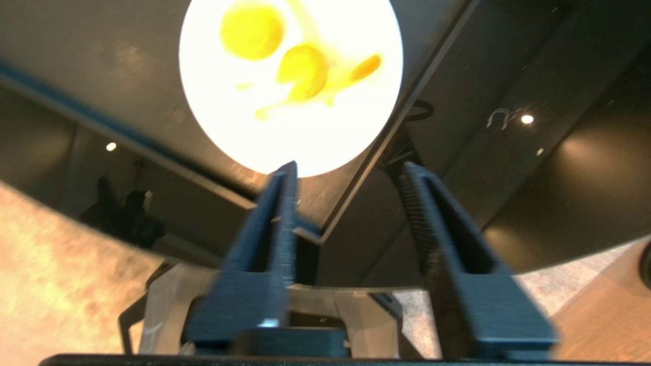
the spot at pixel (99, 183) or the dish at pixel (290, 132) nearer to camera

dish at pixel (290, 132)

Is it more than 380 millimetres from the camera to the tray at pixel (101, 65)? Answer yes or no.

No.

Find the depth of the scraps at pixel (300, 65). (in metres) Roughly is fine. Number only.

0.21

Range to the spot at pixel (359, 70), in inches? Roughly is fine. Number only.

8

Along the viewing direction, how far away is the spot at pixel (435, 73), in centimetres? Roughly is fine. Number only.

21

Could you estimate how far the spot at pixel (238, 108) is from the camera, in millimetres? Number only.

216

